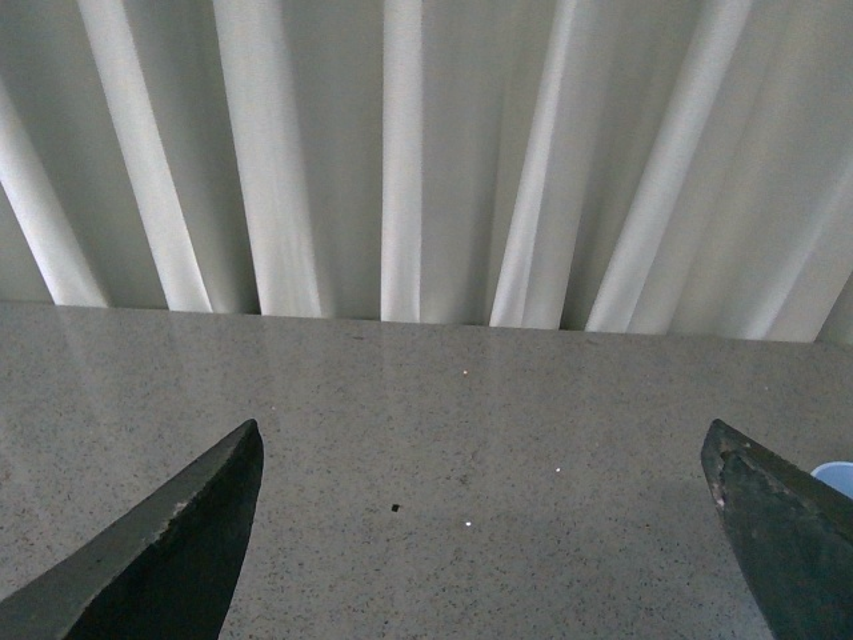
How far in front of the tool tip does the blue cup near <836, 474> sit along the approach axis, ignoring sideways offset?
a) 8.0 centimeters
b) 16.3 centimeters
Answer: b
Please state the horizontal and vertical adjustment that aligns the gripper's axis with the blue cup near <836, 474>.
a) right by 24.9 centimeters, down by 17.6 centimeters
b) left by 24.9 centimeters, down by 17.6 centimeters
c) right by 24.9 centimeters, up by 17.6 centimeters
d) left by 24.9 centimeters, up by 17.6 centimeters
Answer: a
